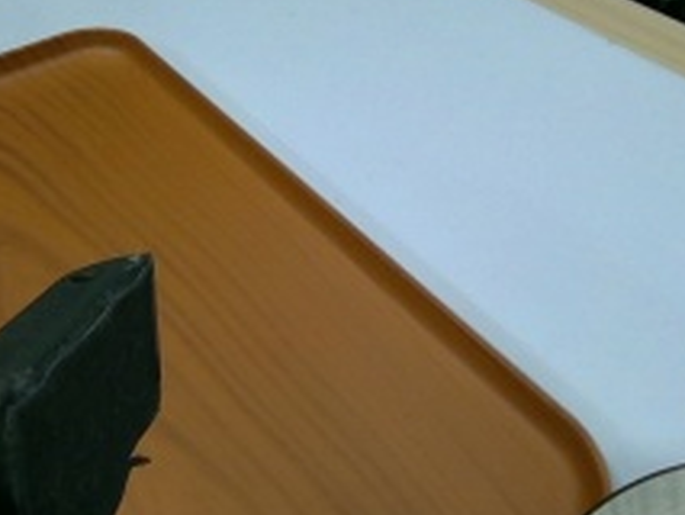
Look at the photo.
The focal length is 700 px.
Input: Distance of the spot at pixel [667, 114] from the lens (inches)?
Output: Around 14.8 in
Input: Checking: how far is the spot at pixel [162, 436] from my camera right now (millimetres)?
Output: Around 243 mm
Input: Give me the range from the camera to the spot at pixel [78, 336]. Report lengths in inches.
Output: Around 2.9 in
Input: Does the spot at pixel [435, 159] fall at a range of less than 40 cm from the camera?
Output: Yep
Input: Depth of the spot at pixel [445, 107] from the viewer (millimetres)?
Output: Around 377 mm
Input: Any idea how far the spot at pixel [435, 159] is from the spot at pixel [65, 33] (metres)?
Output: Around 0.229 m
